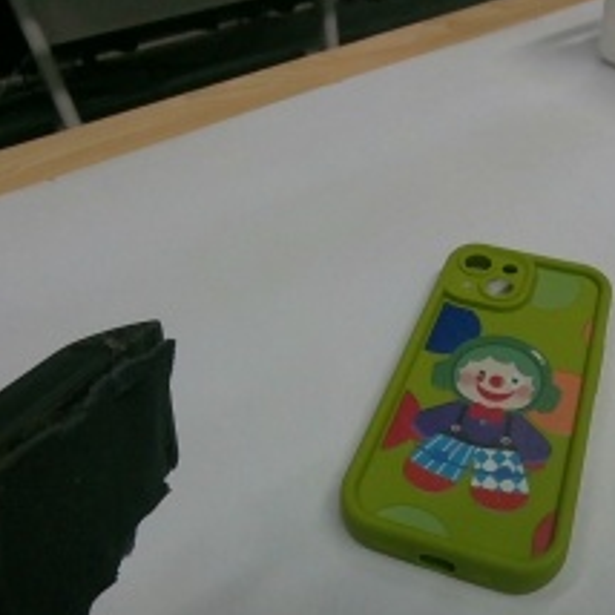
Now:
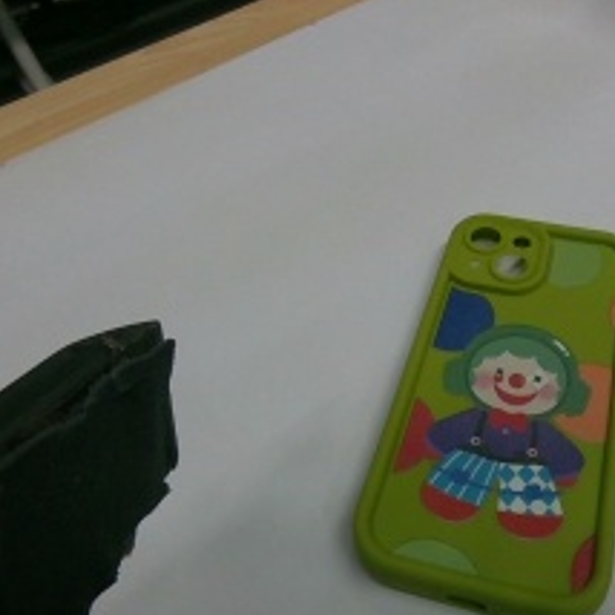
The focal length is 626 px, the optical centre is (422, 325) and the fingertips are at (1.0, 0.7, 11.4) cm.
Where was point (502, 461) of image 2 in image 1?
[478, 446]
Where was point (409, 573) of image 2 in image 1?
[387, 531]
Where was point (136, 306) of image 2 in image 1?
[143, 310]
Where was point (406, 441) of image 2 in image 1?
[394, 424]
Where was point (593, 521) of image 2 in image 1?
[555, 499]
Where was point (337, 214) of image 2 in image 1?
[345, 238]
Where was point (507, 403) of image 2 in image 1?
[486, 399]
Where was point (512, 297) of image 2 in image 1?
[498, 313]
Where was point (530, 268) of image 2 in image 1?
[515, 291]
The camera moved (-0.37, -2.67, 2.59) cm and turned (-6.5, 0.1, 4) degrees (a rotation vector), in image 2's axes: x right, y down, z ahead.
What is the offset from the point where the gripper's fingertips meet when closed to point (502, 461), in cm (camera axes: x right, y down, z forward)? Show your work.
In image 1: (478, 446)
Lens distortion: small
Without the rotation = (478, 446) rotated by (6.5, -0.1, -4) degrees = (482, 370)
Parallax in y = 370 - 461 = -91 px
Pixels from centre = 370 - 325 = 45 px
Depth = (focal length * move down - pixels from centre * move ahead) / parallax = (626 * (-2.67) - 45 * 2.59) / (-91) = (-1671.42 - 116.55) / (-91) = -1787.97 / (-91) = 19.6 cm
Right of the camera = (x - centre x) * depth / focal length = (502 - 422) * 19.6 / 626 = 2.5 cm
Down from the camera = (y - centre y) * depth / focal length = (461 - 325) * 19.6 / 626 = 4.3 cm
Offset = (right, down, depth) - fingertips = (2.5, 4.3, 19.6) - (1.0, 0.7, 11.4) = (1.5, 3.6, 8.2) cm
Between the fingers? no
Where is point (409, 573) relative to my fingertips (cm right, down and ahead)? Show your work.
In image 1: (387, 531)
Lens distortion: small
Without the rotation = (387, 531) rotated by (6.5, -0.1, -4) degrees = (399, 457)
Parallax in y = 457 - 573 = -116 px
Pixels from centre = 457 - 325 = 132 px
Depth = (focal length * move down - pixels from centre * move ahead) / parallax = (626 * (-2.67) - 132 * 2.59) / (-116) = (-1671.42 - 341.88) / (-116) = -2013.3 / (-116) = 17.4 cm
Right of the camera = (x - centre x) * depth / focal length = (409 - 422) * 17.4 / 626 = -0.4 cm
Down from the camera = (y - centre y) * depth / focal length = (573 - 325) * 17.4 / 626 = 6.9 cm
Offset = (right, down, depth) - fingertips = (-0.4, 6.9, 17.4) - (1.0, 0.7, 11.4) = (-1.4, 6.2, 6.0) cm
Between the fingers? no
